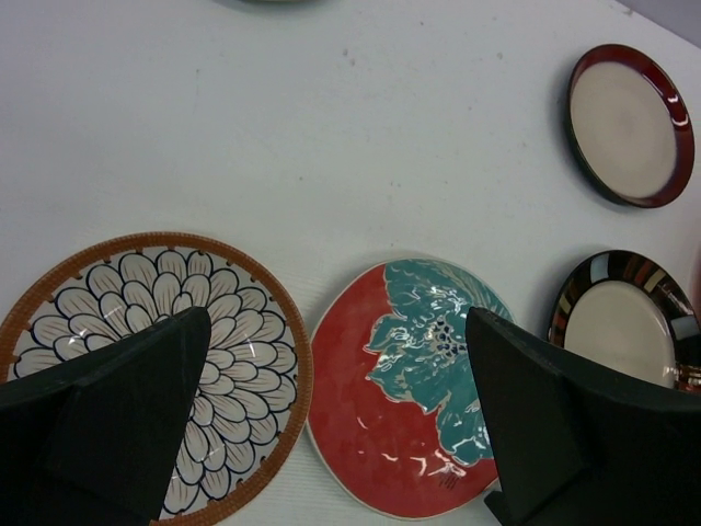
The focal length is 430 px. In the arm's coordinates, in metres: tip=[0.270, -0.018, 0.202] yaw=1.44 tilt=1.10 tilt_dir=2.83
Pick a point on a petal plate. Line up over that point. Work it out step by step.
Petal plate: at (131, 284)
Going straight down, the gripper lands at: (263, 334)
Error right in the image ≈ -0.093 m
Error up in the image ≈ 0.034 m
Image right, in the arm's axes = (cos(yaw), sin(yaw)) = (cos(1.44), sin(1.44)) = (0.130, 0.991)
Image up, in the arm's axes = (-sin(yaw), cos(yaw)) = (-0.991, 0.130)
Move = error right × image right + error up × image up = -0.093 × (0.130, 0.991) + 0.034 × (-0.991, 0.130) = (-0.046, -0.088) m
New position = tip + move = (0.270, -0.018) + (-0.046, -0.088) = (0.224, -0.106) m
Distance to move = √((-0.046)² + (-0.088)²) = 0.099 m
Already lined up (within 0.02 m)? 0.099 ≥ 0.02, so no
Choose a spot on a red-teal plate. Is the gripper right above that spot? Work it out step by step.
Red-teal plate: at (405, 384)
Going straight down, the gripper lands at: (263, 334)
Error right in the image ≈ 0.123 m
Error up in the image ≈ -0.041 m
Image right, in the arm's axes = (cos(yaw), sin(yaw)) = (cos(1.44), sin(1.44)) = (0.130, 0.991)
Image up, in the arm's axes = (-sin(yaw), cos(yaw)) = (-0.991, 0.130)
Move = error right × image right + error up × image up = 0.123 × (0.130, 0.991) + (-0.041) × (-0.991, 0.130) = (0.057, 0.117) m
New position = tip + move = (0.270, -0.018) + (0.057, 0.117) = (0.327, 0.099) m
Distance to move = √(0.057² + 0.117²) = 0.130 m
Lined up (within 0.02 m)? 0.130 ≥ 0.02, so no
